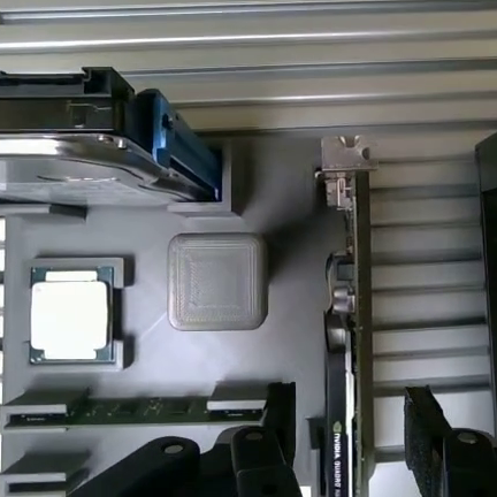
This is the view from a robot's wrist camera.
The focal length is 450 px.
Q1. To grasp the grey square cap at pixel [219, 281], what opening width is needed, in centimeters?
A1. 2.9 centimeters

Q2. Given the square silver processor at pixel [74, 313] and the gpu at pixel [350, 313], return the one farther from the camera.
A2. the square silver processor

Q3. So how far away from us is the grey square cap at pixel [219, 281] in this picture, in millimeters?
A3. 132 millimeters

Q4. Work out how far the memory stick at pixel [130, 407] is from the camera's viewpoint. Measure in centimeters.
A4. 25.3 centimeters

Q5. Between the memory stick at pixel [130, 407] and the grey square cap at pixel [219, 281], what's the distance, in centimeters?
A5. 16.7 centimeters

